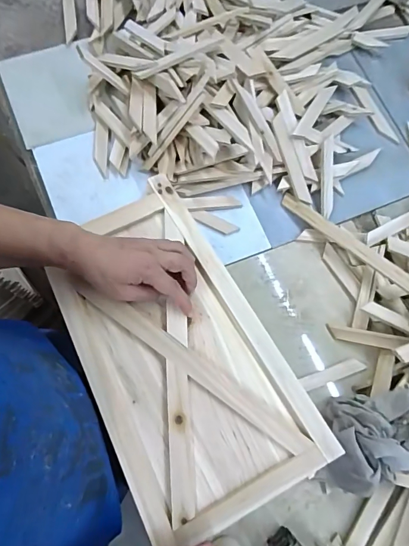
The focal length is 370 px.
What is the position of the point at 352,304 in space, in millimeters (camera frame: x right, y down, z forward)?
(298, 72, 767)

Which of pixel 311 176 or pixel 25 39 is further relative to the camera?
pixel 25 39

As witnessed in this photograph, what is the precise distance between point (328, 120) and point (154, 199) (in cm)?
52.6

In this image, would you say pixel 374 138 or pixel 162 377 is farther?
pixel 374 138

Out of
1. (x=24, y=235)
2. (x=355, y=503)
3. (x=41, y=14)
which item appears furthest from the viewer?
(x=41, y=14)

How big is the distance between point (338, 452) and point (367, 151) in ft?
2.184

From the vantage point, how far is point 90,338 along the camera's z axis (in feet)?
1.554

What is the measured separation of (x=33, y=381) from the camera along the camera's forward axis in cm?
34.6

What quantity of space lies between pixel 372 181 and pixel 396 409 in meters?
0.493

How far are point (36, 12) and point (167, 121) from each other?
1.644 feet

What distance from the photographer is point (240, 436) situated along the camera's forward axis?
459 mm

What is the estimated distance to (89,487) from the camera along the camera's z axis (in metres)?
0.368

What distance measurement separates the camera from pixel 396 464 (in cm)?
57.1

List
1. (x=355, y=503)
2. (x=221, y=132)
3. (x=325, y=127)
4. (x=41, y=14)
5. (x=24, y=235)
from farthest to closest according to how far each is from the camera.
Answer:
1. (x=41, y=14)
2. (x=325, y=127)
3. (x=221, y=132)
4. (x=355, y=503)
5. (x=24, y=235)

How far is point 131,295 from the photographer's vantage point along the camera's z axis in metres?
0.469

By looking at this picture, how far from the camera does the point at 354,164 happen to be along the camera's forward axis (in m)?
0.848

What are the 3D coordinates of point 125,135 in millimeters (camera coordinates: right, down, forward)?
(-172, -282, 818)

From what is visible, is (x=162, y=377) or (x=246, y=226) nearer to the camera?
(x=162, y=377)

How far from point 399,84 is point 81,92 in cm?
73.4

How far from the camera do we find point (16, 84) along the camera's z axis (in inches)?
34.91

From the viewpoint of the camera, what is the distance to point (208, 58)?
78.8cm

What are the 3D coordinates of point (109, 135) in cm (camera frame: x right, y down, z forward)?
(-21.2, -29.2, 84.1)

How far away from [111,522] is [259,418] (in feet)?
0.732
